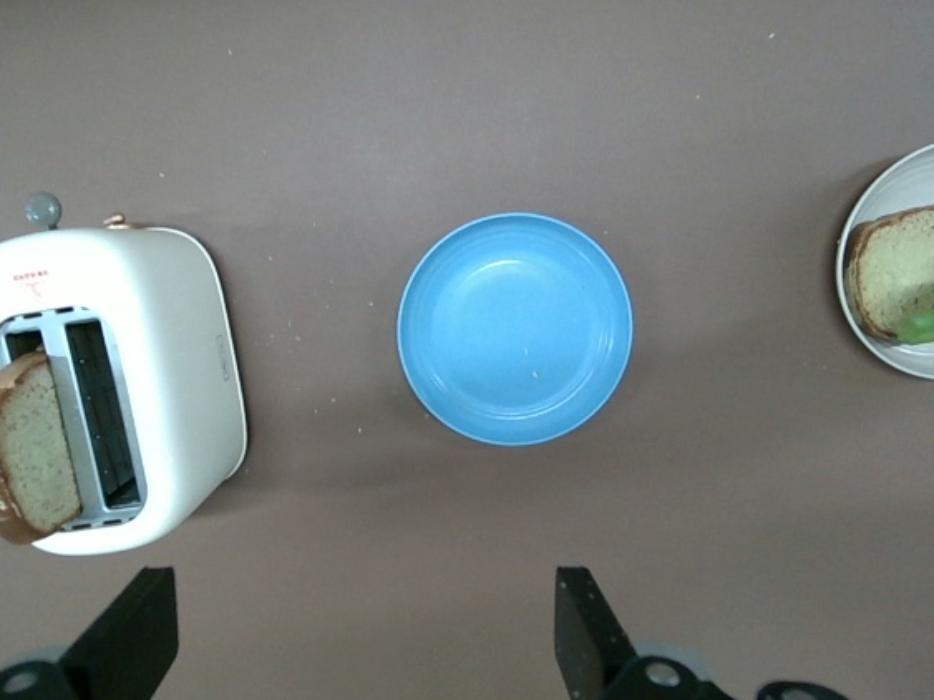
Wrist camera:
Q: Annotating this image, I draw a line starting at the white toaster and ending at the gripper. Does it head right or left?
A: right
Q: Would the white toaster get closer to the centre if the camera's view shifted right?
A: no
